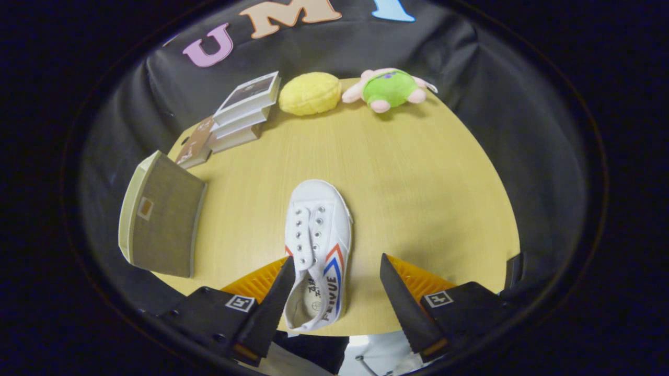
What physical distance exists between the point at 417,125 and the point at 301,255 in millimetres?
373

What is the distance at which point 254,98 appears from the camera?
1.032 ft

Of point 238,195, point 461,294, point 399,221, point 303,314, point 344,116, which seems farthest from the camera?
point 344,116

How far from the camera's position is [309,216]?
223 mm

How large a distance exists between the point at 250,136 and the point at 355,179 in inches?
12.32

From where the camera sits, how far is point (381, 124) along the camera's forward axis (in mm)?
347

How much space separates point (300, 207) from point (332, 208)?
0.147 feet

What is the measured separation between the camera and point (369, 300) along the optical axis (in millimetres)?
200

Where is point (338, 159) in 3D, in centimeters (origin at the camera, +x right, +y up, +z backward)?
(0.1, 7.8, -32.6)

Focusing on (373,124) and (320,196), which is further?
(373,124)

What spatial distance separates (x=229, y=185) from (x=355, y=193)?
0.290 metres

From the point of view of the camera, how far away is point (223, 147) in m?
0.394

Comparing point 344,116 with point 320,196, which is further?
point 344,116

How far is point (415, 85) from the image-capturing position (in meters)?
0.281

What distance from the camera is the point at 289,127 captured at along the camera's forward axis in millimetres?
399

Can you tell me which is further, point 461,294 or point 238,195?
point 238,195

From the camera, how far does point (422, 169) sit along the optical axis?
0.286 meters

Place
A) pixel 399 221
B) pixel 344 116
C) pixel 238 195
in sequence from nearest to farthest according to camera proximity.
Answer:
pixel 399 221 < pixel 238 195 < pixel 344 116

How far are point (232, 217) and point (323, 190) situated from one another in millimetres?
215

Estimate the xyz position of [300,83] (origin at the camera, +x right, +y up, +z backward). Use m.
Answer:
(-0.094, 0.314, -0.331)

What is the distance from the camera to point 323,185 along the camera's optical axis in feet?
0.809

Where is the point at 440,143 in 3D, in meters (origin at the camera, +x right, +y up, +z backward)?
(0.217, 0.124, -0.304)

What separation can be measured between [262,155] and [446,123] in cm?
45.5
